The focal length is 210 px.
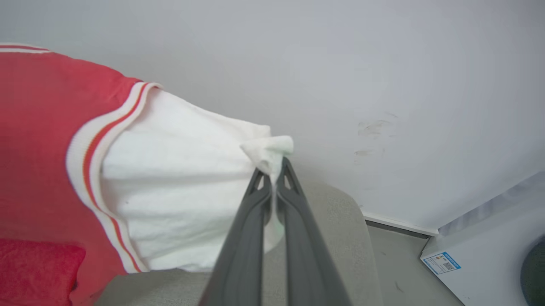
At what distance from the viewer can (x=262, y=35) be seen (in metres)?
0.440

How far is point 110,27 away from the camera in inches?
18.12

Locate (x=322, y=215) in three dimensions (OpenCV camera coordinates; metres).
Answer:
(0.113, 0.144, 0.466)

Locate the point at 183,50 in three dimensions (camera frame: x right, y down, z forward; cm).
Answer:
(-20.8, -23.7, 47.9)

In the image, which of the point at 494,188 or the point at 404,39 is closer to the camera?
the point at 404,39

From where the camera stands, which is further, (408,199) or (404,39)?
(408,199)

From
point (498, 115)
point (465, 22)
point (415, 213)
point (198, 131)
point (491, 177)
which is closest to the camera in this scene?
point (198, 131)

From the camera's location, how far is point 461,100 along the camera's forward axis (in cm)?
48.7

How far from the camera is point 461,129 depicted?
1.778 feet

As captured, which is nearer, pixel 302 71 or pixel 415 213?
pixel 302 71

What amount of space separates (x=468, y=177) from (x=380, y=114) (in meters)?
0.420

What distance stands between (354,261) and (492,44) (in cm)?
53.0

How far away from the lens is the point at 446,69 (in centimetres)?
44.6

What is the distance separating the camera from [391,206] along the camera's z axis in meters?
0.803

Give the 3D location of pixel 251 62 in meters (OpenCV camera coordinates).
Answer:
(-0.049, -0.209, 0.482)

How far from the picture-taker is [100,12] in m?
0.440

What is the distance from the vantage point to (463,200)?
73.6 centimetres

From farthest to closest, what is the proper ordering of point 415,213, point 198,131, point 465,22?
point 415,213 > point 465,22 > point 198,131

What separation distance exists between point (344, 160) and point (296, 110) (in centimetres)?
24.1

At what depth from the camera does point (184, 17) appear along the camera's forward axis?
432 millimetres

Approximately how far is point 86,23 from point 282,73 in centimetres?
47.7

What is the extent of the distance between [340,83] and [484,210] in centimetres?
77.1

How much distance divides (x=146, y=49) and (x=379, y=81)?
1.827 ft
